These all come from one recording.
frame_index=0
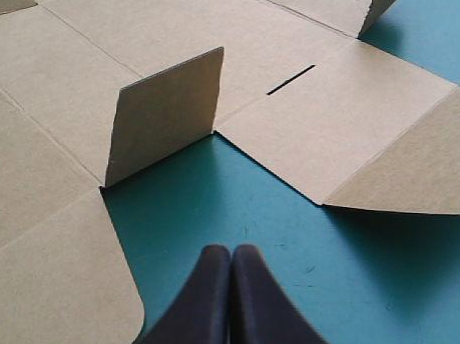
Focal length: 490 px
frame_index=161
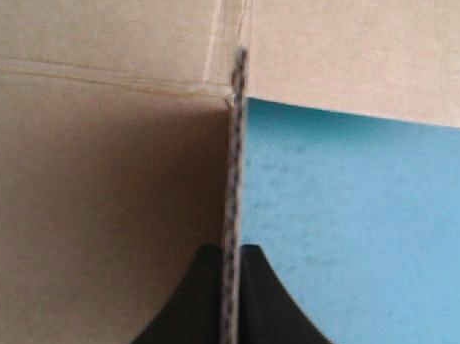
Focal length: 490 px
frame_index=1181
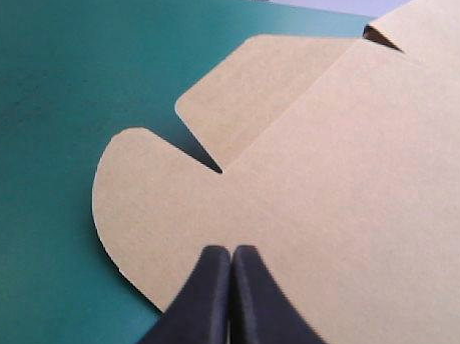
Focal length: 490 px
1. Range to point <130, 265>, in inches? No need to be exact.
13
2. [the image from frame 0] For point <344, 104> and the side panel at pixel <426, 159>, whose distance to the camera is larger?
point <344, 104>
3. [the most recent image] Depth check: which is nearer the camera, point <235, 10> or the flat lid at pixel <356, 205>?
flat lid at pixel <356, 205>
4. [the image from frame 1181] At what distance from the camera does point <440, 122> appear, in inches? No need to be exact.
14
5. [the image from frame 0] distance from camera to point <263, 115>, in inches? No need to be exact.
15
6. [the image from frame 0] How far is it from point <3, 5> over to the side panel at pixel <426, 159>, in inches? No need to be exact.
16
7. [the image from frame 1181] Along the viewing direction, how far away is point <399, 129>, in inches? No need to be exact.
14
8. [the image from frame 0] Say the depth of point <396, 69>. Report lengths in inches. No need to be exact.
17
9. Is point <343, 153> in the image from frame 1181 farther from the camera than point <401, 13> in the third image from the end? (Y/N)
N
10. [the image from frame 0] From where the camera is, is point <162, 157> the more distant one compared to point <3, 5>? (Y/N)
N
